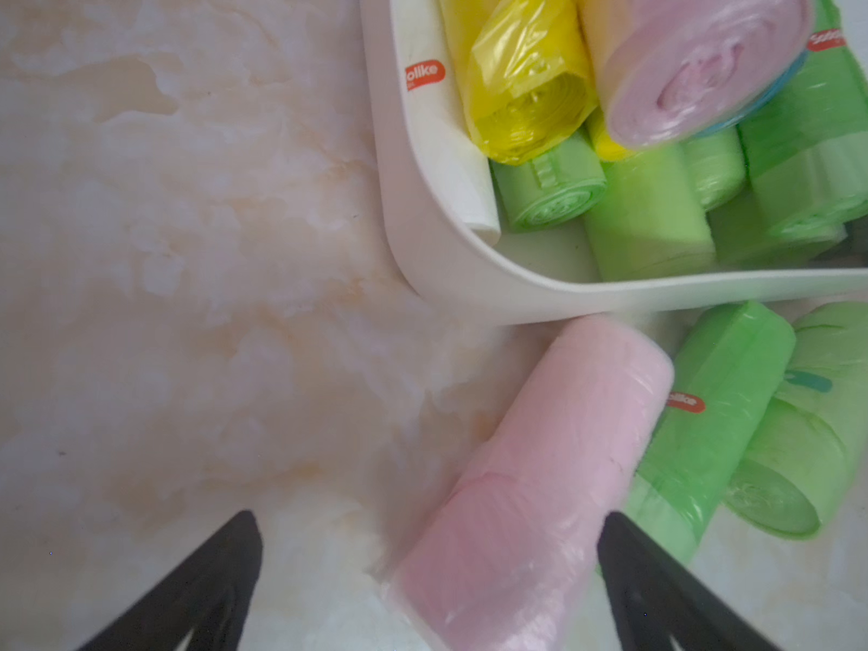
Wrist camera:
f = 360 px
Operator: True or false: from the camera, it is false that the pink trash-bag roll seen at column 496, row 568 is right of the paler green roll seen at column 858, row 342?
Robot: True.
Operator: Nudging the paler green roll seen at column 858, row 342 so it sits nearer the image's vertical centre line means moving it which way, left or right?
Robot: Left.
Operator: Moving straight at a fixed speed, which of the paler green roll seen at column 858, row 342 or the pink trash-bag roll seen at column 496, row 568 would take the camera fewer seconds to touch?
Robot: The pink trash-bag roll.
